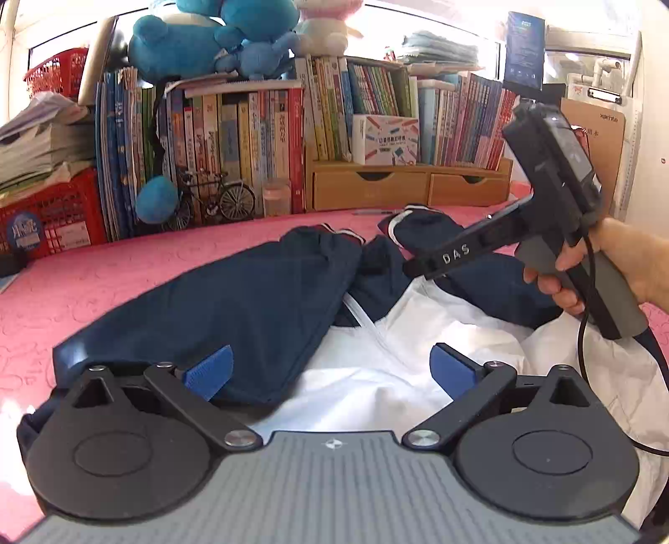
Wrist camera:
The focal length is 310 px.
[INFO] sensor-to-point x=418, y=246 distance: 414 mm
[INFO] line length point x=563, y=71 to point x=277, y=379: 1034 mm
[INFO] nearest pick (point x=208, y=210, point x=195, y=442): point x=195, y=442
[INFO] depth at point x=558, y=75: 597 mm
